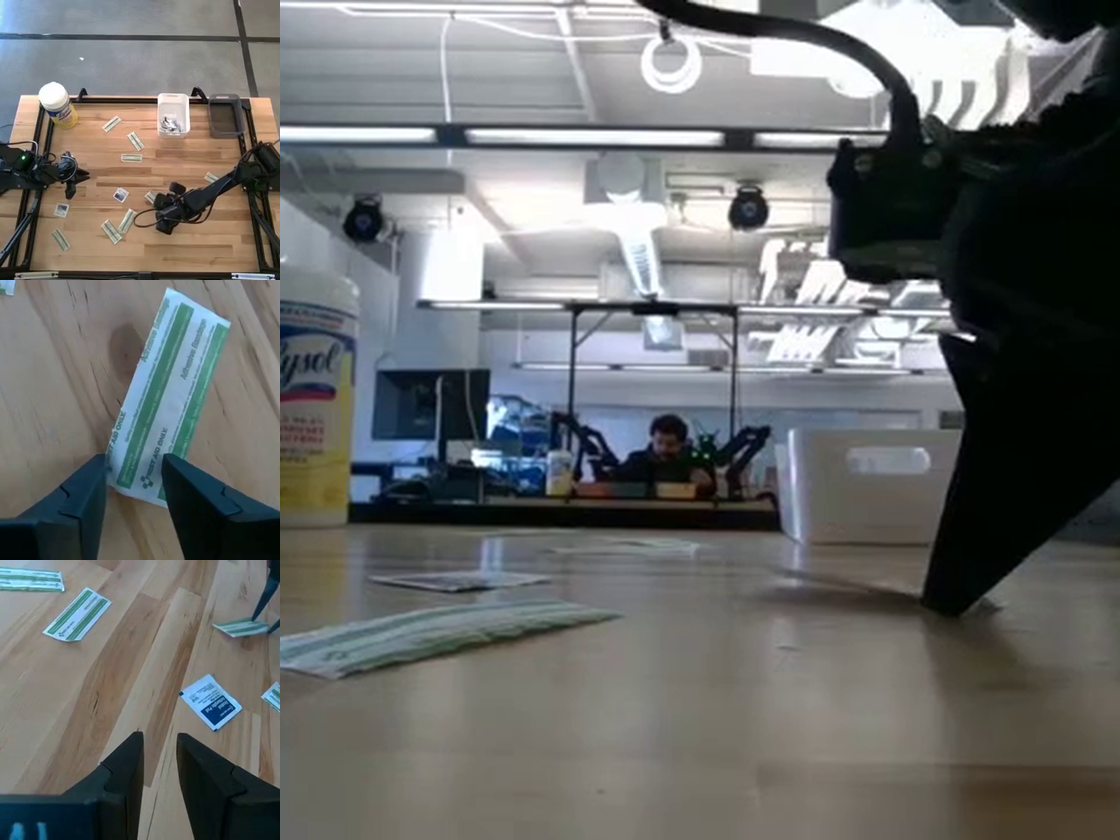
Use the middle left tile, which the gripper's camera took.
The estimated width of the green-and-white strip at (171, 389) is 3.1 cm.
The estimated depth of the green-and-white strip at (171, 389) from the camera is 10.2 cm.
